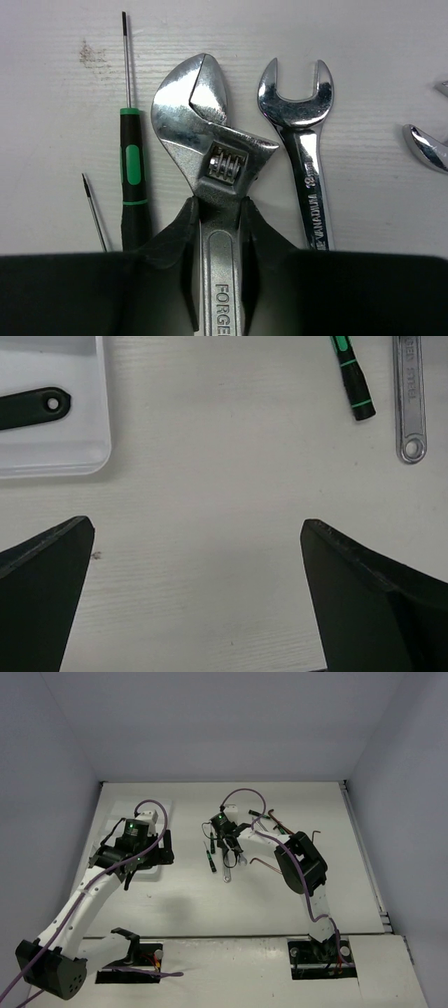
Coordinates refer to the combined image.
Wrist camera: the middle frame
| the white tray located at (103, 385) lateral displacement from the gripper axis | 7.5 centimeters to the left |
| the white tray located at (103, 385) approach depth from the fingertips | 15.7 centimeters |
